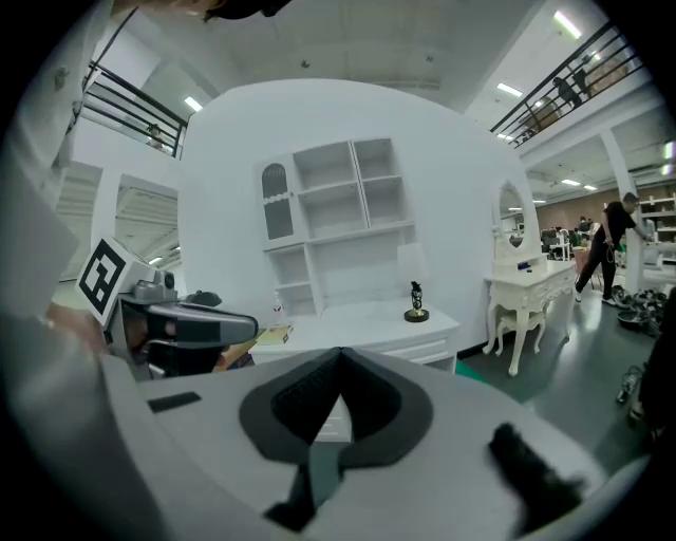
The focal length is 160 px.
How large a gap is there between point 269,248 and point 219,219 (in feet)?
2.479

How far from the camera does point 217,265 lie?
1.261m

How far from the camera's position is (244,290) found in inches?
49.66

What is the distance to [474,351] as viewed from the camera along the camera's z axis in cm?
119.9

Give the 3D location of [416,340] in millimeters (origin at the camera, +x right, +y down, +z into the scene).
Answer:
(330, 307, 615)

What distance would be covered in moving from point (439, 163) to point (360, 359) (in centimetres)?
160.5

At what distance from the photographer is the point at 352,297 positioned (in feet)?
4.024

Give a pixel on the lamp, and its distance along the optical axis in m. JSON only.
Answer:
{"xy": [417, 302], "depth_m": 0.753}

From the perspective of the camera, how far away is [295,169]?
984 millimetres

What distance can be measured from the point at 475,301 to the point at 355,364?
1.638 m

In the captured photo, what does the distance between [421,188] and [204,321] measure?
4.716ft

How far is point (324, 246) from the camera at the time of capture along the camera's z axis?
1.220 m

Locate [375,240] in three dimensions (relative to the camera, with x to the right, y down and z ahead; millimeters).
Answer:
(270, -221, 1183)

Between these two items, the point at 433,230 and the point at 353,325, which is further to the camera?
the point at 433,230

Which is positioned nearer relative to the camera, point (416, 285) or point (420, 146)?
point (416, 285)

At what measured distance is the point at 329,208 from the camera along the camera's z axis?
1.186m

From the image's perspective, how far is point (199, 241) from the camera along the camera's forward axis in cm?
125.4

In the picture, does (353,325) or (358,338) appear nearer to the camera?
(358,338)
